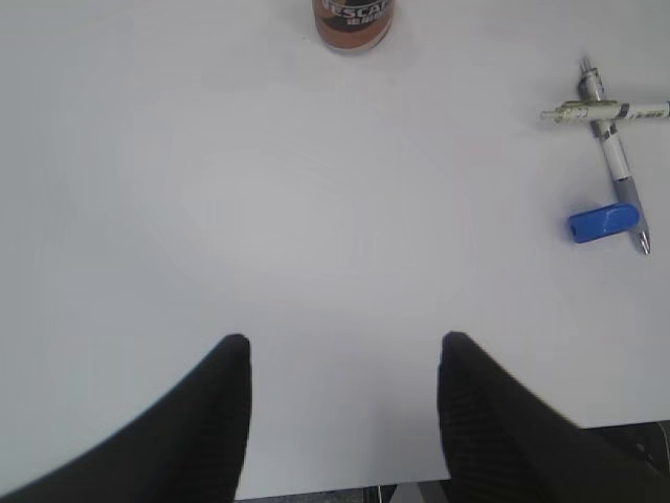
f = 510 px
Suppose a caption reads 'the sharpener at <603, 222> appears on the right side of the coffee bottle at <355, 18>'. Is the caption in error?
No

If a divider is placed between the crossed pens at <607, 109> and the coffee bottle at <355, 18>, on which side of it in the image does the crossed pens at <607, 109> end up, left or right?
Right

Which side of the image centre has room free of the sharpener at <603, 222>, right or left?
Left

